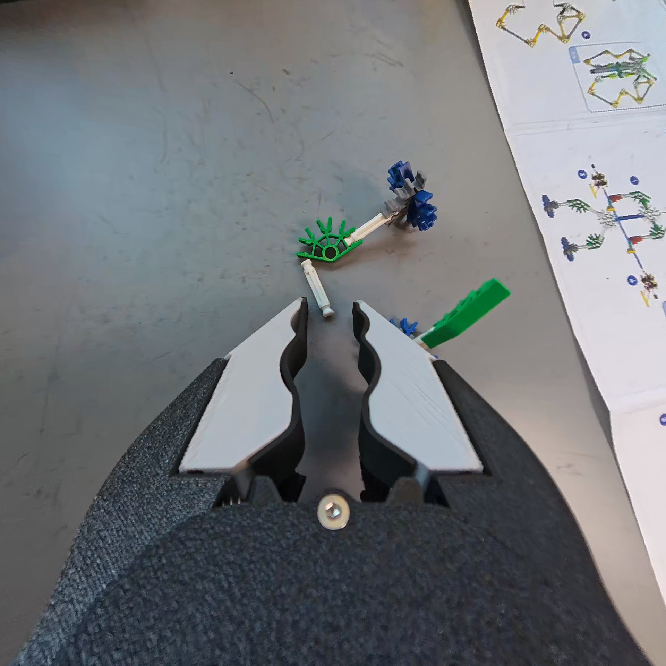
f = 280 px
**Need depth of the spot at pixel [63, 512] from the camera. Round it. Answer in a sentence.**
The spot at pixel [63, 512] sits about 0.13 meters away.

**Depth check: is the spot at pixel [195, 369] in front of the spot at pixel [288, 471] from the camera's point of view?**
No.

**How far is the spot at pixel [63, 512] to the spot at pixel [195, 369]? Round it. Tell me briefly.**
Around 0.08 meters.

